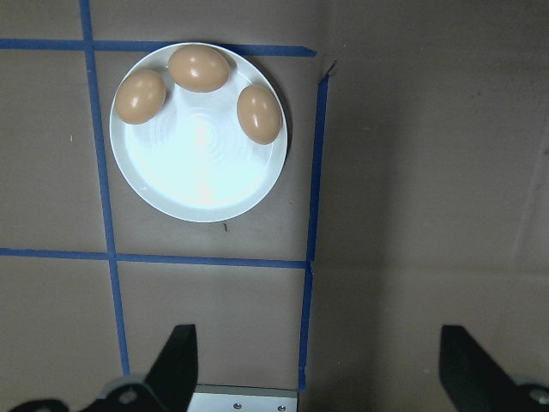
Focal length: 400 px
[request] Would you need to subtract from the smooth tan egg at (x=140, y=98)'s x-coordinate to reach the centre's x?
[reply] no
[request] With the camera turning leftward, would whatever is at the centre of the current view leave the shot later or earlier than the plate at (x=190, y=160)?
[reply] earlier
